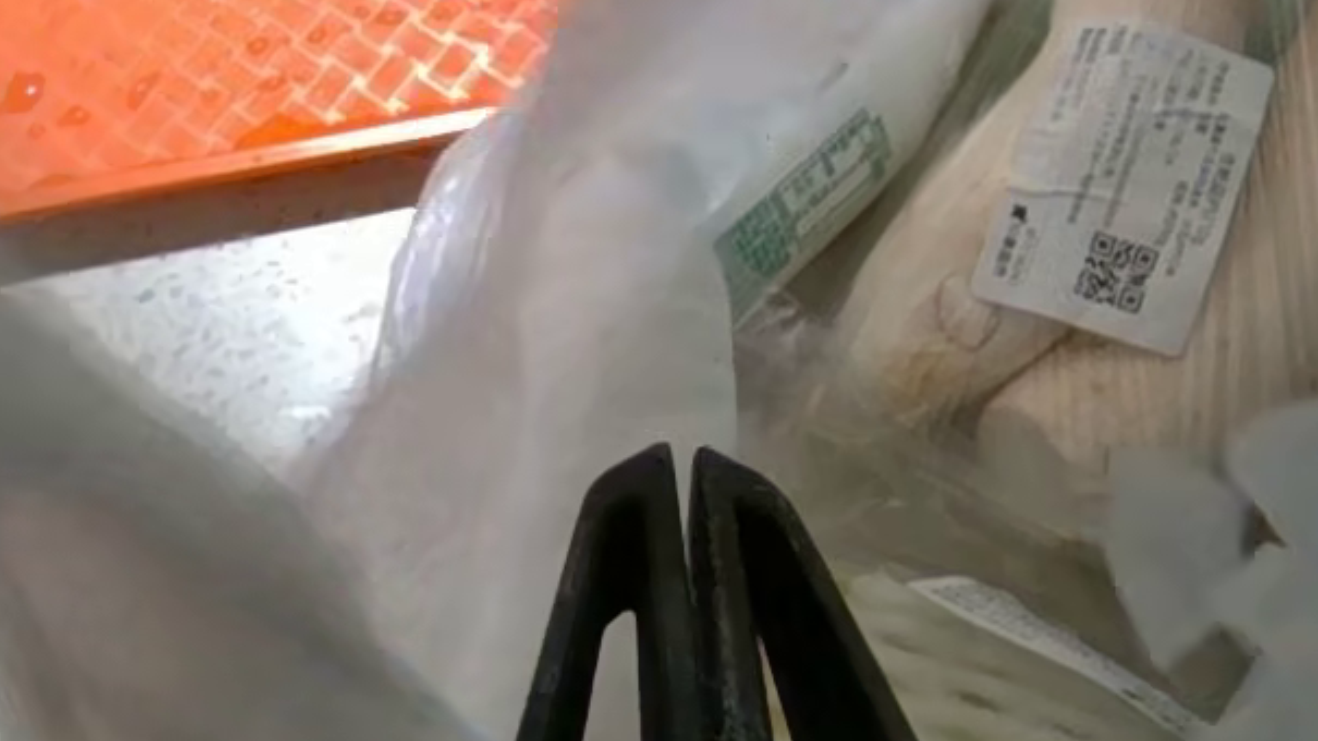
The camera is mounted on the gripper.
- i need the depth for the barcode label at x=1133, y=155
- 26.6 centimeters.
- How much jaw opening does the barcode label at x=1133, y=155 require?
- 4.1 centimeters.
